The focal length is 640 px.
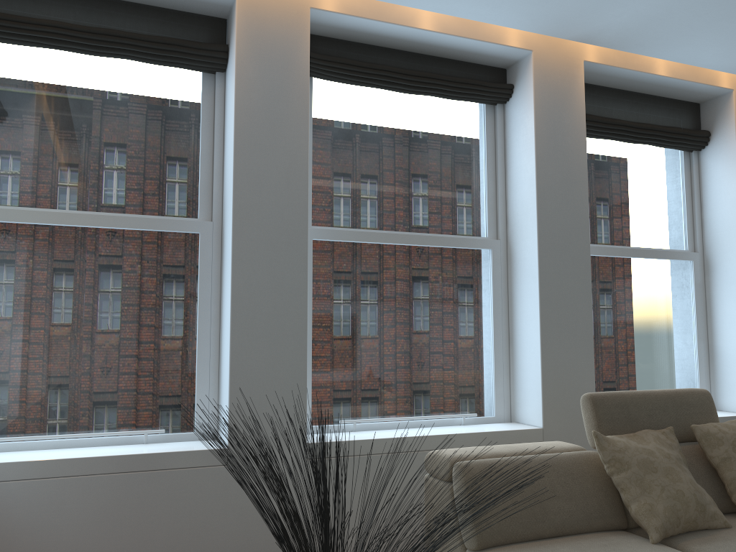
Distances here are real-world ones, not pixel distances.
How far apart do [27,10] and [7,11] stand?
9 centimetres

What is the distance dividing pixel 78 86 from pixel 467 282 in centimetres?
249

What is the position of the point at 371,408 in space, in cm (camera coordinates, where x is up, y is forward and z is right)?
(-78, 374, 2)

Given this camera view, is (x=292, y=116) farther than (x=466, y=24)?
No

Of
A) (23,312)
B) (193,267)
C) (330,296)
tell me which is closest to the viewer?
(23,312)

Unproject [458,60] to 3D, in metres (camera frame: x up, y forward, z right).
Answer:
(1.39, 4.13, 0.59)

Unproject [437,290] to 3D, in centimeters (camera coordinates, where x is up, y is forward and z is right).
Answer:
(-9, 397, 43)

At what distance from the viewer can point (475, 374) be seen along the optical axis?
4018 mm

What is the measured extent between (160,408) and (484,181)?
2.44 m

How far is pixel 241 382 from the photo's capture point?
3.15m

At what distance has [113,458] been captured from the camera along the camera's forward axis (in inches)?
115

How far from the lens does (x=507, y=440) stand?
3.67 m

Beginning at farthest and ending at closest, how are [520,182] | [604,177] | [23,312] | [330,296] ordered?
1. [604,177]
2. [520,182]
3. [330,296]
4. [23,312]

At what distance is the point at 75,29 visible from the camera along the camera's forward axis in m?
3.22

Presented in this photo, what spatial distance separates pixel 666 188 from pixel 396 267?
2.35 metres

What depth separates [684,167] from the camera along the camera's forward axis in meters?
4.88

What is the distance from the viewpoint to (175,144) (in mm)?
3504

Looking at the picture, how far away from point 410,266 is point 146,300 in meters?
1.54

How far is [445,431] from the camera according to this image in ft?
11.9

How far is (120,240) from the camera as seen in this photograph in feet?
10.9

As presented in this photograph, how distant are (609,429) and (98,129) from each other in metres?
2.99

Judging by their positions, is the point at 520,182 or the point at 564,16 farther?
the point at 520,182

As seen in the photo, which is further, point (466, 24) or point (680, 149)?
point (680, 149)
